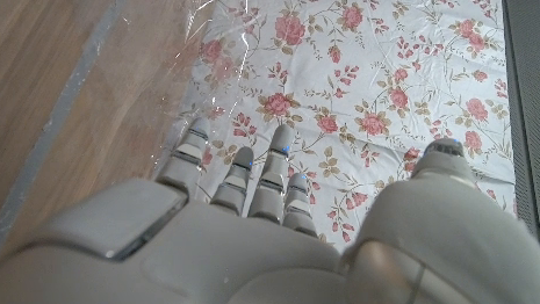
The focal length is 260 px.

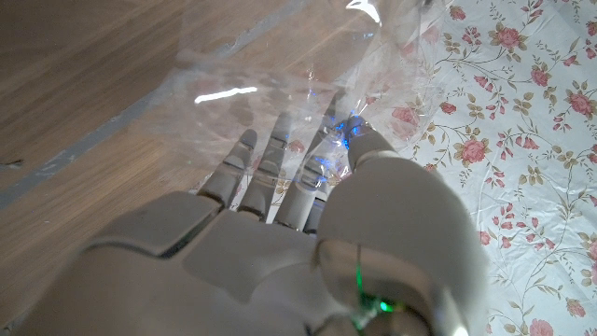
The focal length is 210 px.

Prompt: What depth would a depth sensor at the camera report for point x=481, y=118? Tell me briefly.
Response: Its depth is about 53.7 cm.

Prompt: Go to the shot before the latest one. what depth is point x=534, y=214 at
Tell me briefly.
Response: 110.0 cm or so.

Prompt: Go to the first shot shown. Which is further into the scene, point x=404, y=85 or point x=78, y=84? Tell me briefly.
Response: Point x=404, y=85, I'd say.

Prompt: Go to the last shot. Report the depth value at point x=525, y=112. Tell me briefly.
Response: Maybe 53.8 cm.

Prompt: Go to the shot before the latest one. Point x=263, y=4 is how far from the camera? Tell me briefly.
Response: Looks like 69.2 cm.

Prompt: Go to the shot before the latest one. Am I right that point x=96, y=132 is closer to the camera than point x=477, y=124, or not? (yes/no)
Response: Yes.

